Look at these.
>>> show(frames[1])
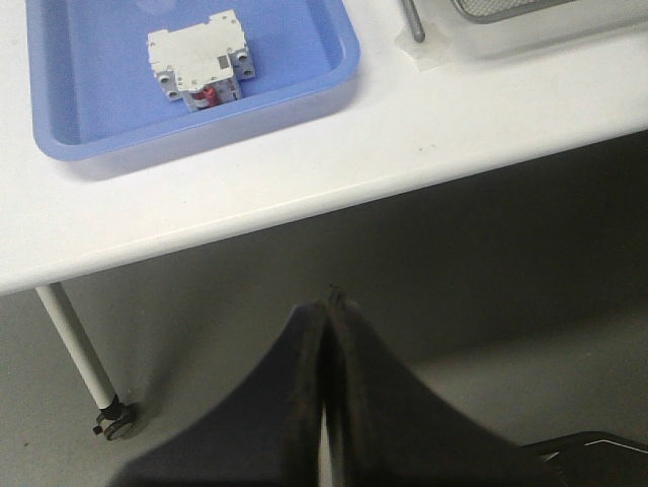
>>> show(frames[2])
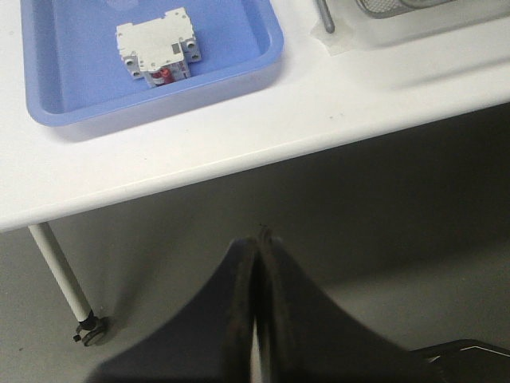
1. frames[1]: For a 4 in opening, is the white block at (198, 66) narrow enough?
Yes
